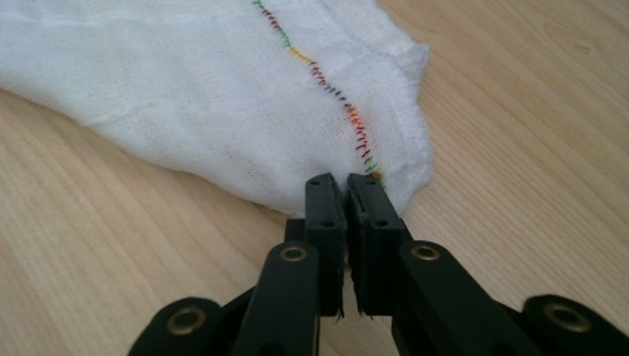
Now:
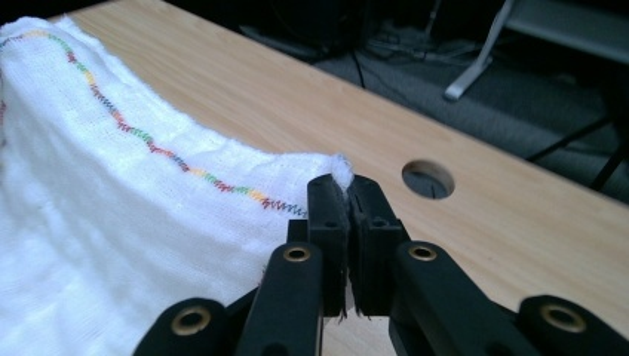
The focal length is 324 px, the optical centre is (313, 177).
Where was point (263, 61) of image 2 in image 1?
out of view
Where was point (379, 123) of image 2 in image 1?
out of view
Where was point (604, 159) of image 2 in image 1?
out of view
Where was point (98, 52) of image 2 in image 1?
out of view
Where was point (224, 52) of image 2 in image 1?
out of view
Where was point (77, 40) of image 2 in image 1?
out of view
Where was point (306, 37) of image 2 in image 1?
out of view
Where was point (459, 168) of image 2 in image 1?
out of view
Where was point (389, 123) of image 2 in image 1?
out of view
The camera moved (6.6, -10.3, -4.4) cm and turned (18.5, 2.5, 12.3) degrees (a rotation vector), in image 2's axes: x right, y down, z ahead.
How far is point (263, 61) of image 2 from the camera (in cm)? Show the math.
In image 1: out of view, so can't triangulate
Estimated depth: about 42.1 cm
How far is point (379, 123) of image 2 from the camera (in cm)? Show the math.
In image 1: out of view, so can't triangulate
Estimated depth: about 35.1 cm
